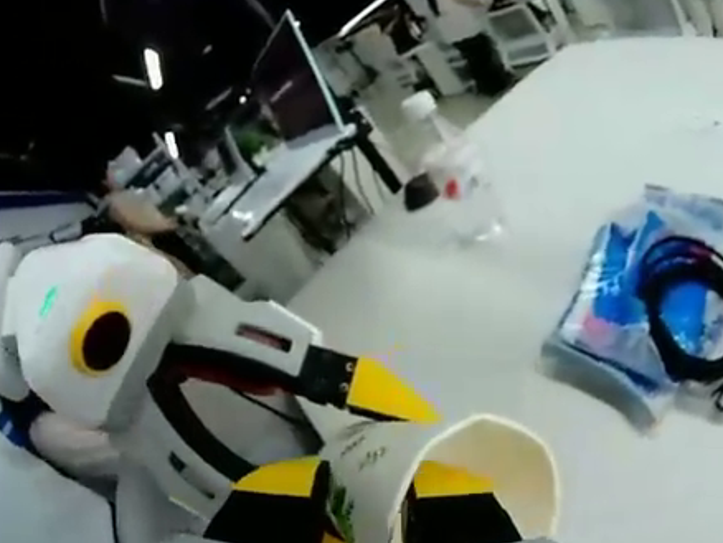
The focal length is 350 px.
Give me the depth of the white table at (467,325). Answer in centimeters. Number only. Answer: 31.2
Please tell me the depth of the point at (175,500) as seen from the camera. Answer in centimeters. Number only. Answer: 10.6
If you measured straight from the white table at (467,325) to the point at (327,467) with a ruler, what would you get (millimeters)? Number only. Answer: 241
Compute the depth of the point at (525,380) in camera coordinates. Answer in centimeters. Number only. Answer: 23.6
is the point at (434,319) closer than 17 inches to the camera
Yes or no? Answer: Yes
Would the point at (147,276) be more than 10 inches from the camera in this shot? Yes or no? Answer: No
